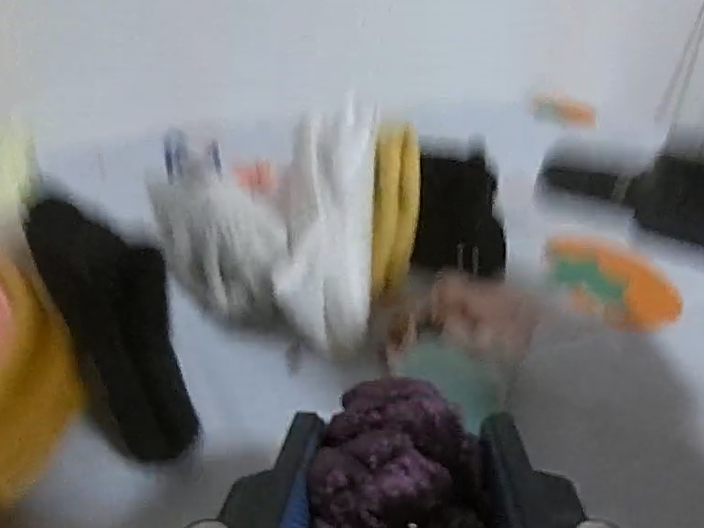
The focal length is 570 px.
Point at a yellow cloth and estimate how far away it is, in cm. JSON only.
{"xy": [396, 203], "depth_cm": 23.6}
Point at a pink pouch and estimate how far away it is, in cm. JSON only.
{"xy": [479, 309], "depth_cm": 19.9}
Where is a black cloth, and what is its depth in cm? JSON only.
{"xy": [456, 212], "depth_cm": 26.4}
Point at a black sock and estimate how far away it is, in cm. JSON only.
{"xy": [115, 322], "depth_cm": 13.6}
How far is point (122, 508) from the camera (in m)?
0.145
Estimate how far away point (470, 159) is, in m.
0.270
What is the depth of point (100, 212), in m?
0.272
